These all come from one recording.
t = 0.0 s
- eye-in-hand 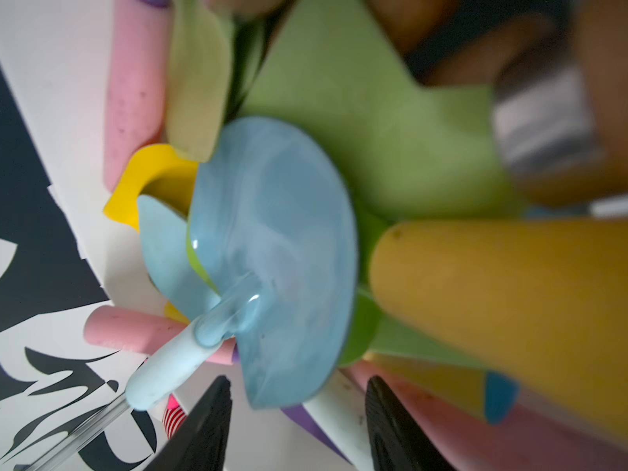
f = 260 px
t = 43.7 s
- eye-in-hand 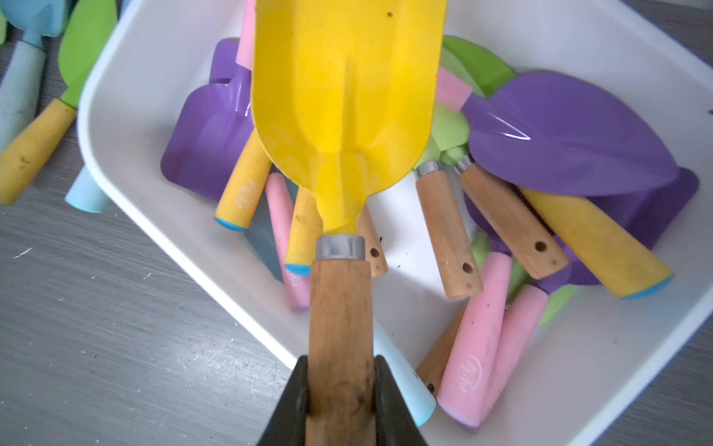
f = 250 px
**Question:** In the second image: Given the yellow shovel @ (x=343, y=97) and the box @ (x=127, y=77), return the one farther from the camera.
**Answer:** box

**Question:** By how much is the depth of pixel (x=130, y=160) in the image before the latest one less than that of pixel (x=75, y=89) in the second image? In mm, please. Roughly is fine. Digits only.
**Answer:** 117

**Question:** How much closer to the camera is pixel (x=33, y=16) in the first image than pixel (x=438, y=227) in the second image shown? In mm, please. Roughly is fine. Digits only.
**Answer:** 67

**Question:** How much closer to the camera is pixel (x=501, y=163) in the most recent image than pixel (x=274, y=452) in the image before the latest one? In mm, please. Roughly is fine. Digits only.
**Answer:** 24

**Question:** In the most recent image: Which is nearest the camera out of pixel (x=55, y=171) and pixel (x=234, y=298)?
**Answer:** pixel (x=234, y=298)

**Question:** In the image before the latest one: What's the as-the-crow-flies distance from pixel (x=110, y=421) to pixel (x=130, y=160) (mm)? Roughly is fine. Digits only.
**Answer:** 778

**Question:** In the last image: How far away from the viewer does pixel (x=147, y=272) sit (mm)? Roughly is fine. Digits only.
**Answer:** 240

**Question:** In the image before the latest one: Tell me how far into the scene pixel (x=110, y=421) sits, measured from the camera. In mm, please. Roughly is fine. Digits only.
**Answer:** 603

